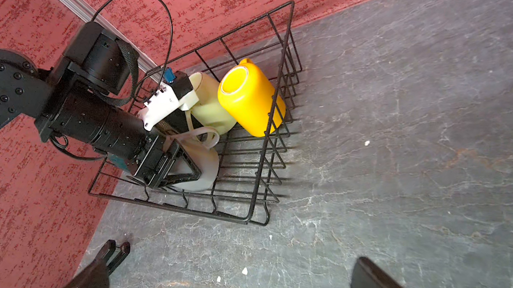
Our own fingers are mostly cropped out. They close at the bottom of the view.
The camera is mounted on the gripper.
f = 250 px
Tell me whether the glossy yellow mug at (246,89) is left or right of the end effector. Should be right.
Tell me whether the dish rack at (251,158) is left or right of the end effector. Should be right.
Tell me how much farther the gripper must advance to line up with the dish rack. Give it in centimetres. 33.1cm more.
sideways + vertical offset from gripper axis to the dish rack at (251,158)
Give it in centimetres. The gripper should go 4.3cm right and 15.7cm down.
